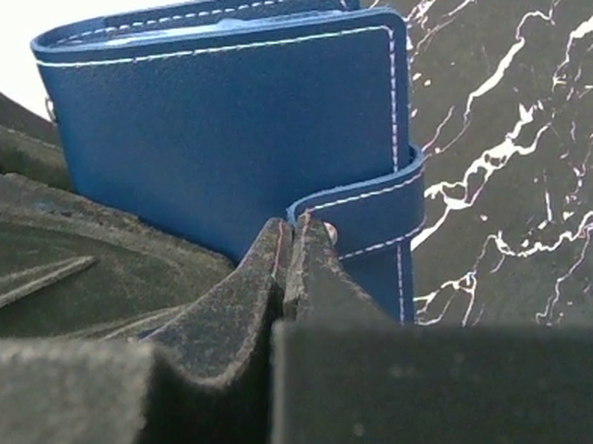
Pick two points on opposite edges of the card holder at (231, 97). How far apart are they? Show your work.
Physical size ≈ 7.7 cm
Opposite edges: (75, 186), (410, 144)
Size in pixels = √((410 − 75)² + (186 − 144)²) = 338 px
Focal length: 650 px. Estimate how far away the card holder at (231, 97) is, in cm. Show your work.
Distance from the camera = focal length × physical size / size in pixels = 650 × 7.7 / 338 = 14.8 cm
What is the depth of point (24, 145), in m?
0.16
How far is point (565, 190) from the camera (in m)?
0.38
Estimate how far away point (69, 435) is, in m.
0.03
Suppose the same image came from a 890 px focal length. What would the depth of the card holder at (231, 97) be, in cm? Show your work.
Distance from the camera = focal length × physical size / size in pixels = 890 × 7.7 / 338 = 20.3 cm
